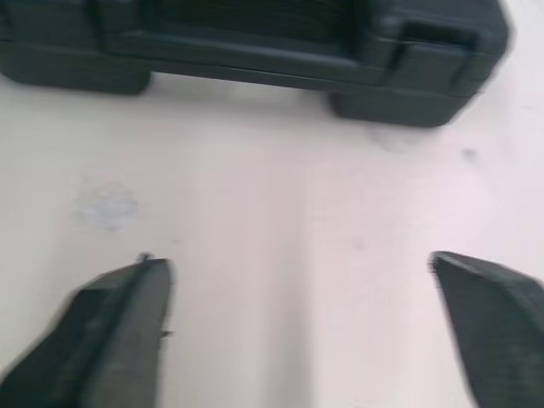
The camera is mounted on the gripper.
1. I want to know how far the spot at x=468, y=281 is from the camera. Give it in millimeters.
82 mm
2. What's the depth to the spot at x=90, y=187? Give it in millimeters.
155 mm
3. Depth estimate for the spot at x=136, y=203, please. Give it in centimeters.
15.5 cm
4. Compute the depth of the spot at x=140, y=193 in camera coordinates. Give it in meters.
0.157 m
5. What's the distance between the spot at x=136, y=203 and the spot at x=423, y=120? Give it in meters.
0.128 m
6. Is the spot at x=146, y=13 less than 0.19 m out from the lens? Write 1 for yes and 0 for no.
1
